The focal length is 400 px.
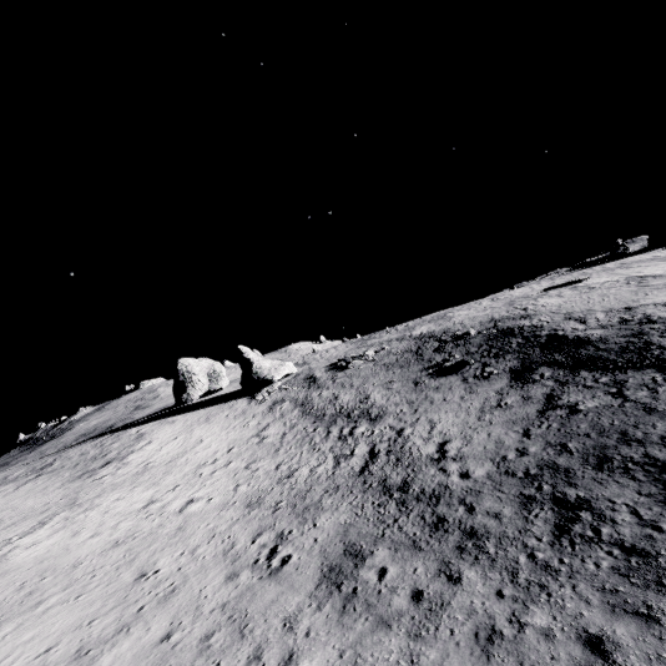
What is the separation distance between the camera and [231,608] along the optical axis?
12449mm

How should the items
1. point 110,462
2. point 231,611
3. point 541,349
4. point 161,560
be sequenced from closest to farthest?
point 231,611 < point 161,560 < point 541,349 < point 110,462

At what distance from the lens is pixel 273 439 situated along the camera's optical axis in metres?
32.2

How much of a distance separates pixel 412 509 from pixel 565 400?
10556 mm

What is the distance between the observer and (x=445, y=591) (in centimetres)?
990

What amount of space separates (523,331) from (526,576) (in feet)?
98.1

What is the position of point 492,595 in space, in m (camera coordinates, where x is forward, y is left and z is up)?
(9.18, -3.60, -5.97)

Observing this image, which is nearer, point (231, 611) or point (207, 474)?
point (231, 611)

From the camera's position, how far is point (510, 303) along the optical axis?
5087 cm

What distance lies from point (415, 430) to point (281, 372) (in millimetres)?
26148

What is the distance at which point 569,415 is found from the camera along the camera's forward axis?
1841cm

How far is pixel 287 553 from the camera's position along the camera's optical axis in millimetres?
15243

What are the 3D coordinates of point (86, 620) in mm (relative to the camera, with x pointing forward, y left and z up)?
(13728, 8447, -9869)

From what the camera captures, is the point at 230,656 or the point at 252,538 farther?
the point at 252,538

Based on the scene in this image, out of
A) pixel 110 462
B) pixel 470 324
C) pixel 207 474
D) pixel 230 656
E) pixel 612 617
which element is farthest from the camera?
pixel 470 324

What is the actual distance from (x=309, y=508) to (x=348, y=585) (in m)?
7.51

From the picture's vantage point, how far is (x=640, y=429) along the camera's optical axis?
1451 cm

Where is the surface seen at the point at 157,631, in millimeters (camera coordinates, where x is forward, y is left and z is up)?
(12130, 5301, -9041)

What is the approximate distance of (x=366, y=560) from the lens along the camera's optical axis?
12.8 metres

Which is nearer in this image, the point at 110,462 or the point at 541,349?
the point at 541,349

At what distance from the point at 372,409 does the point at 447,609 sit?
22912 mm

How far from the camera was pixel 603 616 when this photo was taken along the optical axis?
7516 millimetres

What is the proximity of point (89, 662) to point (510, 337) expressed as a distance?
1357 inches
